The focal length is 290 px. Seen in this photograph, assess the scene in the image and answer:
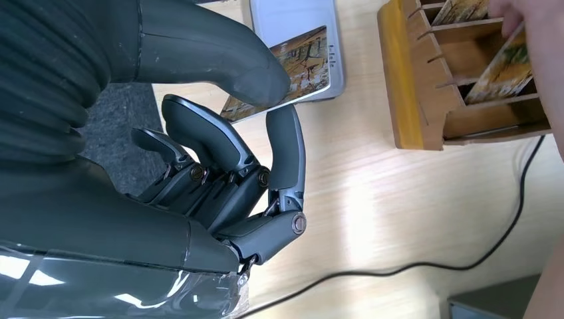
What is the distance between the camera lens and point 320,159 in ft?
1.079

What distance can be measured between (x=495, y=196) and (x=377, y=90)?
19.4 cm

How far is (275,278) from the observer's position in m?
0.329

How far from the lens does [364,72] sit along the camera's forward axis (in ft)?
1.080

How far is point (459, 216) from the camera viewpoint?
13.48 inches

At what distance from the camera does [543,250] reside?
351 millimetres

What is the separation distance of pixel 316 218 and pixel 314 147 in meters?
0.083

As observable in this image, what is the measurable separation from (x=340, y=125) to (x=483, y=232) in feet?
0.719

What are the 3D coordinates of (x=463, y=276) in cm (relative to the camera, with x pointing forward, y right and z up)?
(34.7, 22.3, -13.9)

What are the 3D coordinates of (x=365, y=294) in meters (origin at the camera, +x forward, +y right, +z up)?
(0.340, 0.101, -0.157)

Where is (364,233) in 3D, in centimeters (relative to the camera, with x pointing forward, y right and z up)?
(33.6, 9.9, -8.3)

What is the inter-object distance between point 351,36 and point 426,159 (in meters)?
0.168

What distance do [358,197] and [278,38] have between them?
0.196m

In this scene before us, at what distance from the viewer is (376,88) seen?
1.086 feet

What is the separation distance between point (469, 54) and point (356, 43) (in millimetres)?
124

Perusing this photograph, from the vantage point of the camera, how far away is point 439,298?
347 mm

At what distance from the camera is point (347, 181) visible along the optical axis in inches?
13.08

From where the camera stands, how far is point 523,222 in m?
0.347
